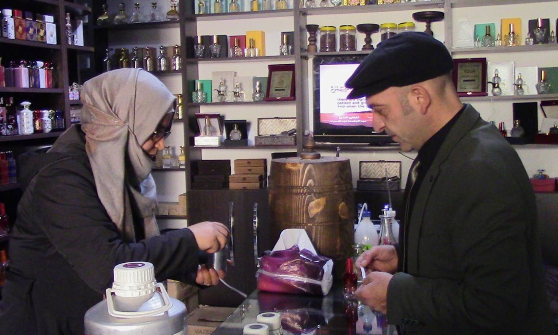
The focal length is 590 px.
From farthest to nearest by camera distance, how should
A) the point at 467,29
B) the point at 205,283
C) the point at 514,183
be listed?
the point at 467,29, the point at 205,283, the point at 514,183

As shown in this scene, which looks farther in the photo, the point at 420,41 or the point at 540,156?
the point at 540,156

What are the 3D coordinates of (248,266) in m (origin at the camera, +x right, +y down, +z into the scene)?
(-0.23, 0.75, 4.47)

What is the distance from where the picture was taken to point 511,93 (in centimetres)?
429

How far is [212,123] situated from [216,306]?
57.4 inches

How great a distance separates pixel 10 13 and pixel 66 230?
2.62 meters

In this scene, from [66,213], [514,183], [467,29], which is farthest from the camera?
[467,29]

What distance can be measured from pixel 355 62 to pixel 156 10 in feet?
5.76

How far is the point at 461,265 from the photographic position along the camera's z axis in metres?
1.20

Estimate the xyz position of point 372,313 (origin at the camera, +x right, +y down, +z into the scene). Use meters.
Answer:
(0.28, 0.43, 1.74)

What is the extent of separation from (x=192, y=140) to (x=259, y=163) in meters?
0.64

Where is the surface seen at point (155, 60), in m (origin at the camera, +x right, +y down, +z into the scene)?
(-1.02, -0.88, 4.83)

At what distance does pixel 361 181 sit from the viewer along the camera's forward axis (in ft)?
14.2

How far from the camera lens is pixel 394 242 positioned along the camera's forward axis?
2.08m

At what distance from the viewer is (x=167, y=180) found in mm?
5045

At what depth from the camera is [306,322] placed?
5.48 ft

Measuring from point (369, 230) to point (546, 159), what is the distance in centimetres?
273

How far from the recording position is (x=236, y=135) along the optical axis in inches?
186

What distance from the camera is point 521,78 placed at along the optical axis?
4.28 metres

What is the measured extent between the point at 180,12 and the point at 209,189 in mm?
1420

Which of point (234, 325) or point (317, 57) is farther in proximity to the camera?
point (317, 57)

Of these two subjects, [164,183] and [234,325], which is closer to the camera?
[234,325]

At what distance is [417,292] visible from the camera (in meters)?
1.26
